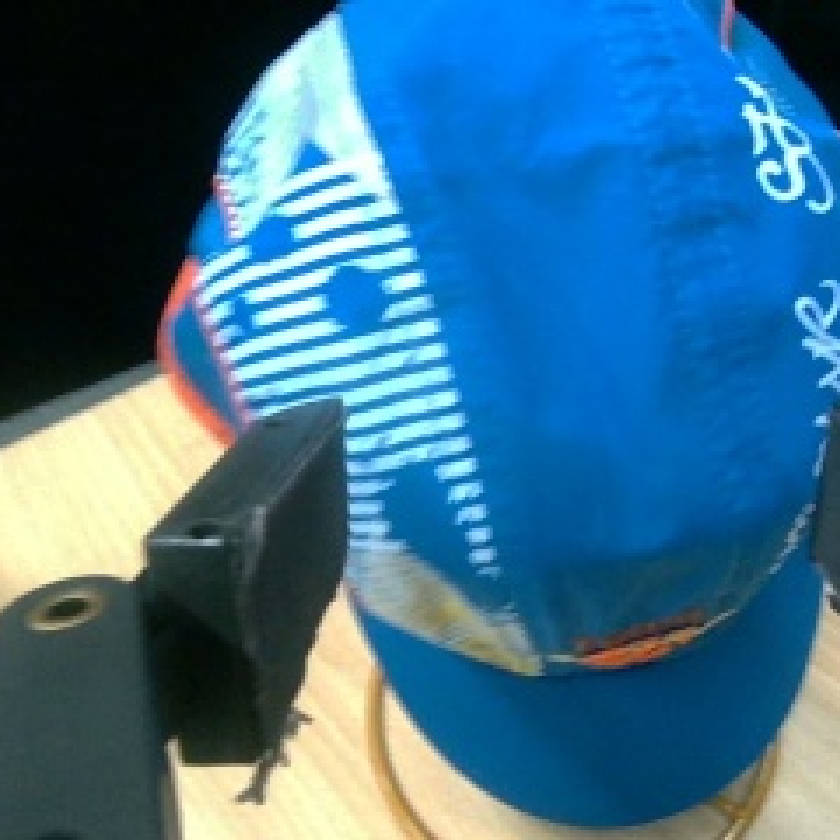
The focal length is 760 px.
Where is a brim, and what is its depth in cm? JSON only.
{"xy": [603, 750], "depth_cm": 22.9}
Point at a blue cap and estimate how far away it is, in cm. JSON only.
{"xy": [537, 243], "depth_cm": 12.5}
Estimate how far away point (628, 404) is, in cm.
12.8
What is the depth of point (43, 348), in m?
1.15
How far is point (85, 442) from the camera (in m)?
0.45
